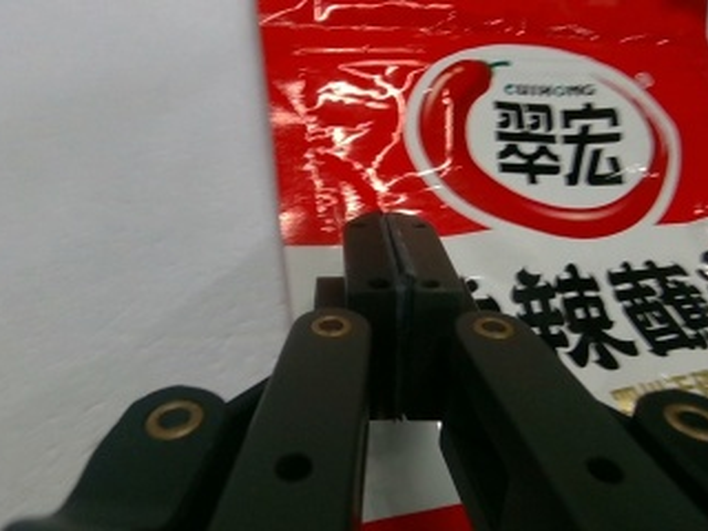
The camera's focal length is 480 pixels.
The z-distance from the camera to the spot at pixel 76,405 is 0.092 meters.
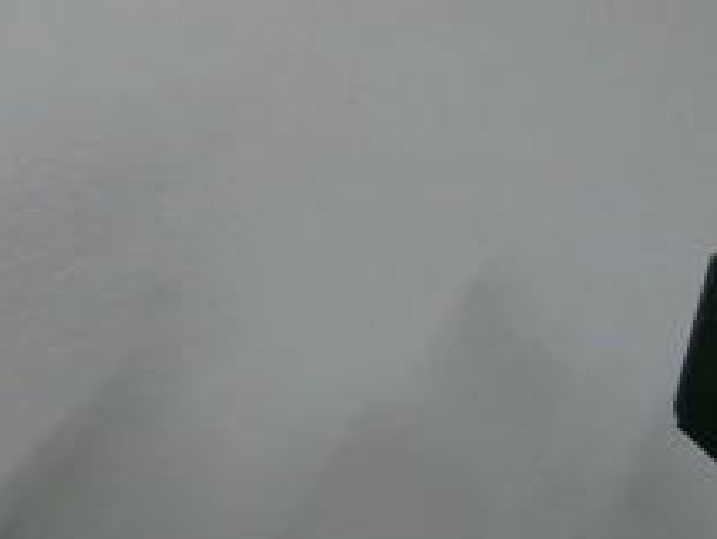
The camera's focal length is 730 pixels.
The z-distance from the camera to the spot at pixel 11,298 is 0.126 meters.
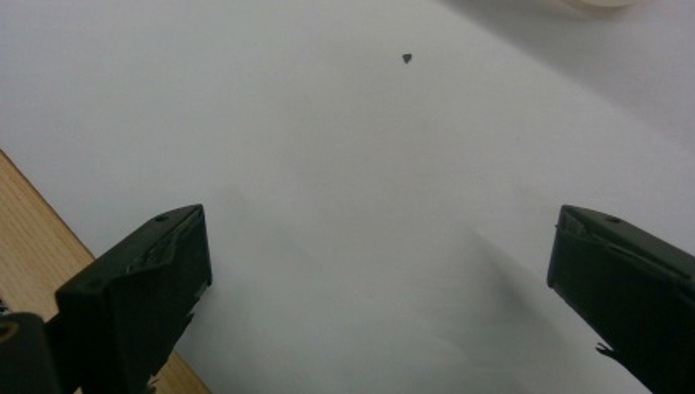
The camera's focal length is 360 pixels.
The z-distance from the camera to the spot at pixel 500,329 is 0.107 meters.
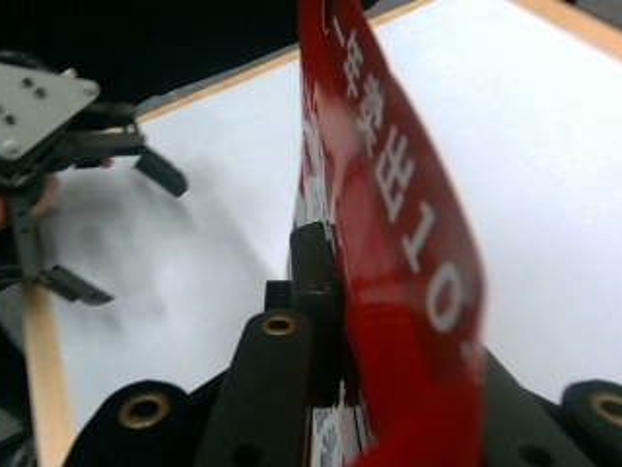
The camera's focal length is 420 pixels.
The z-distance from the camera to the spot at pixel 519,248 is 0.286 meters.
